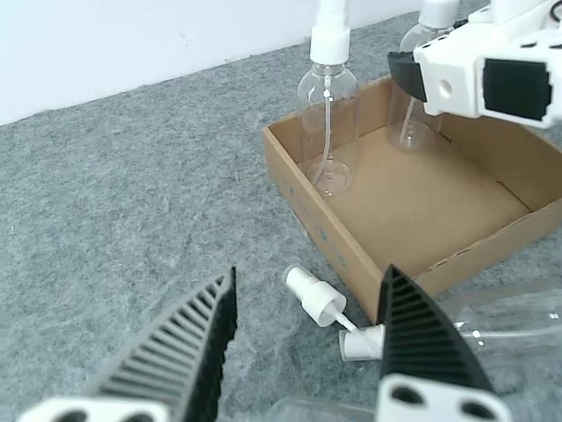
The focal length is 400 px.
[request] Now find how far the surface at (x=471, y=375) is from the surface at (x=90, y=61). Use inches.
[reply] 20.0
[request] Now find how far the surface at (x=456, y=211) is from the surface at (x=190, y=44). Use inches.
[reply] 14.3
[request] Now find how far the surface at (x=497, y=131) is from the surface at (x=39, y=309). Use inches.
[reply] 15.0
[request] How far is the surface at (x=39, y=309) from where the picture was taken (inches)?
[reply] 12.0
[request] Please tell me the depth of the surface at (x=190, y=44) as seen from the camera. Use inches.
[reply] 19.1
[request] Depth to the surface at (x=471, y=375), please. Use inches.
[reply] 3.2
